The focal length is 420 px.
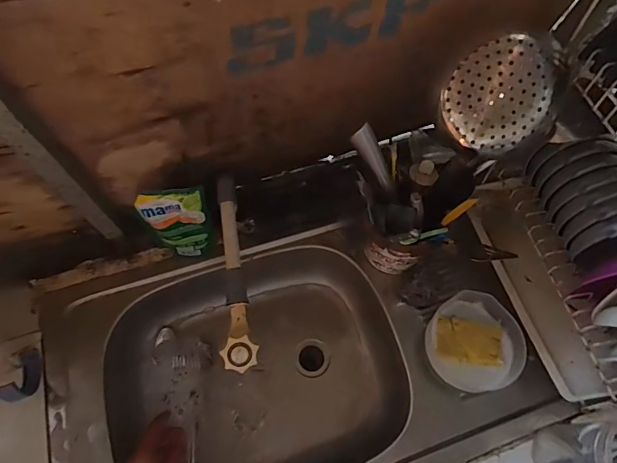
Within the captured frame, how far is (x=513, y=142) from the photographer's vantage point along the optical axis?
1.755 ft

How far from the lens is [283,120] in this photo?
672mm

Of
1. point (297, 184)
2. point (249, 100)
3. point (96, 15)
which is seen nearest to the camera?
point (96, 15)

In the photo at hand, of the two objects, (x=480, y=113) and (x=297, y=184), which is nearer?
(x=480, y=113)

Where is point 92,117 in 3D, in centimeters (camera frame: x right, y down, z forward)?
(-26.4, -13.9, 51.4)

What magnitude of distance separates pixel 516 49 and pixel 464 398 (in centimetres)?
52.4

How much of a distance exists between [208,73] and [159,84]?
0.189ft

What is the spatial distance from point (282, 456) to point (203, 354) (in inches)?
8.96

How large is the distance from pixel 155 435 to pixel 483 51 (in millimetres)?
655

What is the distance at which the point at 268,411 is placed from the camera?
0.754 meters

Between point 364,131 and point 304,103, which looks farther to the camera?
point 304,103

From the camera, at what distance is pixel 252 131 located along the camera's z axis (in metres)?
0.662

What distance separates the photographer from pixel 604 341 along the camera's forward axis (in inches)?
23.90

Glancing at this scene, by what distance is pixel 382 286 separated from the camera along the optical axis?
0.757m

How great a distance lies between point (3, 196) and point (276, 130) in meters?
0.411

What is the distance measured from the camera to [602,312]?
609 mm

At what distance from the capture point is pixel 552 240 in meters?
0.695

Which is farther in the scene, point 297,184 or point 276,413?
point 297,184

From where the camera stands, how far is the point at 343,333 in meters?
0.813

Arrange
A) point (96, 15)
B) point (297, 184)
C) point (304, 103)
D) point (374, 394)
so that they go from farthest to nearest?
point (297, 184) → point (374, 394) → point (304, 103) → point (96, 15)

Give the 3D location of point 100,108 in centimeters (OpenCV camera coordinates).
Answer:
(-25.0, -14.8, 50.5)

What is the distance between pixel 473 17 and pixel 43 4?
55.0 cm

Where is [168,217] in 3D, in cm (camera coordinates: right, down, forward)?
(-22.3, -2.2, 66.8)
